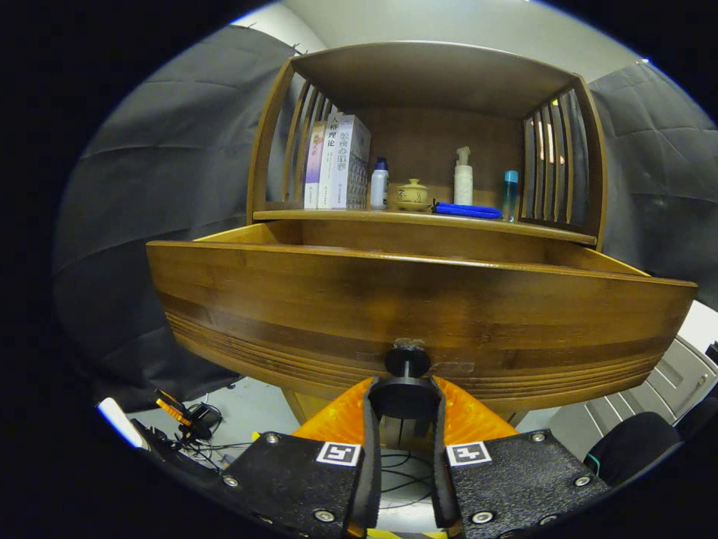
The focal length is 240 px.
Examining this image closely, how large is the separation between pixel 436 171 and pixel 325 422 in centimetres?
67.1

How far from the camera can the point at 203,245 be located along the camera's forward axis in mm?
166

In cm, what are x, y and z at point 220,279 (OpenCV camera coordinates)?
(-10.9, 0.7, 16.9)

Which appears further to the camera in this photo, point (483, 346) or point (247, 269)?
point (247, 269)

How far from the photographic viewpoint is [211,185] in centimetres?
78.9

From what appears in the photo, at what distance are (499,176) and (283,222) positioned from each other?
0.566 m

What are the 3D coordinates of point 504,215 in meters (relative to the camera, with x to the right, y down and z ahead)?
(0.345, -0.158, 0.505)

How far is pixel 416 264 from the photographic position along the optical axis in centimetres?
12.4

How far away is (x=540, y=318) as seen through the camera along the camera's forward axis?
0.112m

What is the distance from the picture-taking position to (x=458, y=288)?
4.80 inches

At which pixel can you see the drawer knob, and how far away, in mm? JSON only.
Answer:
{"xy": [407, 362], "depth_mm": 129}

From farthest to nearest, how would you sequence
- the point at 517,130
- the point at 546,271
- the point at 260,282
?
the point at 517,130
the point at 260,282
the point at 546,271

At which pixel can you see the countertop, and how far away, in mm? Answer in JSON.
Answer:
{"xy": [428, 219], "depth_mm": 302}

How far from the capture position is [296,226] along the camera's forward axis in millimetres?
448

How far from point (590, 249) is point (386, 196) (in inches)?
17.16

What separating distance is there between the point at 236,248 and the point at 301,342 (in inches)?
3.42

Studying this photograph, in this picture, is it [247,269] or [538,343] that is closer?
[538,343]

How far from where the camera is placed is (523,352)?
12.1 centimetres

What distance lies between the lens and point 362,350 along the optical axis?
0.149 metres
